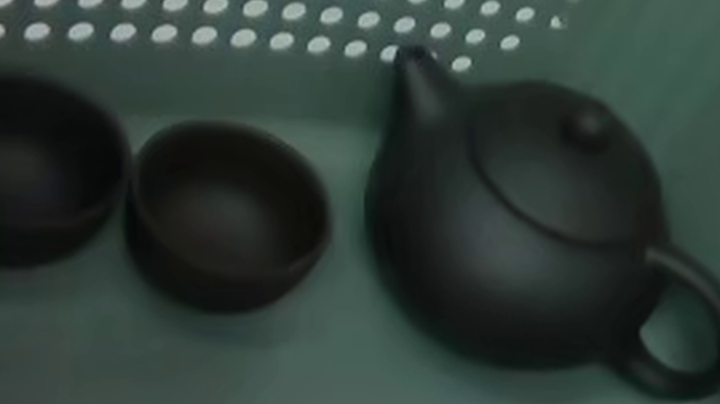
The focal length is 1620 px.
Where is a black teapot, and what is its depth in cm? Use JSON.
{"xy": [525, 228], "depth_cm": 38.6}
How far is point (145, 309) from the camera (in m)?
0.375
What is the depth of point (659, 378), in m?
0.417
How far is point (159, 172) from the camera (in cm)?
38.7
